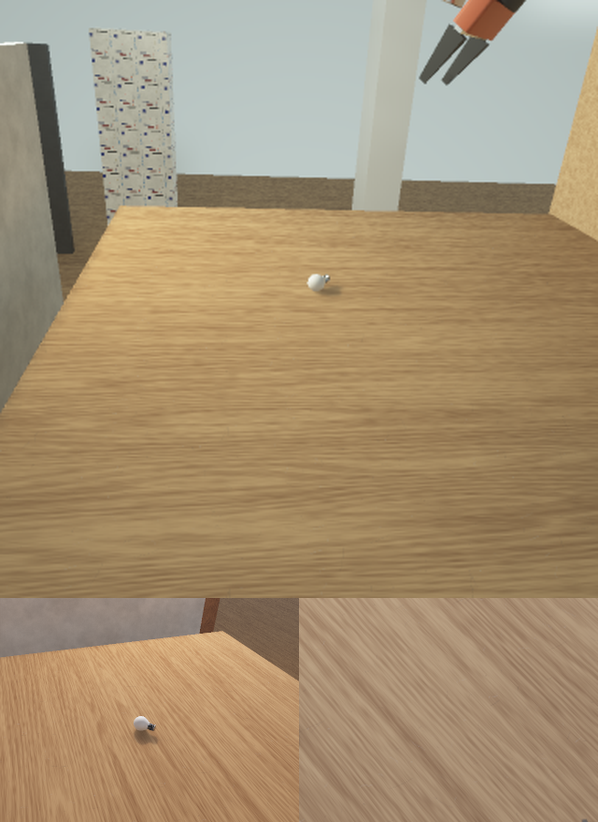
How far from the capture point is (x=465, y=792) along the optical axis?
0.396m

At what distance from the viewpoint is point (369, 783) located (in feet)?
1.301

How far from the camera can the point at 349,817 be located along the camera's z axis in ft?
1.285

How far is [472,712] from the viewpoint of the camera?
0.408 meters

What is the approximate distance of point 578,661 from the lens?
1.368 feet
